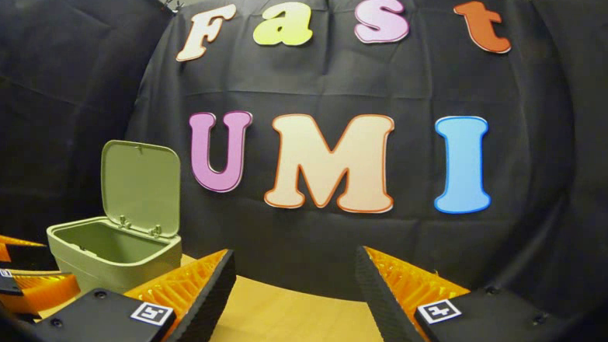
Relative to the camera, the point at [492, 239] is deeper than the point at [150, 211] by 9.5 cm.
Relative to the camera, the point at [431, 98] is deeper than the point at [409, 270] by 49.3 cm.
Relative to the camera, the point at [498, 185] is deeper than the point at [121, 218] by 10.8 cm.
As the crow flies, the point at [431, 98] to the point at [492, 239] is 49.6 cm.
The distance from the point at [150, 211] to the point at [121, 218] is 8.7 cm.
Relative to the camera, the point at [447, 84] sits at a depth of 59.6 cm.
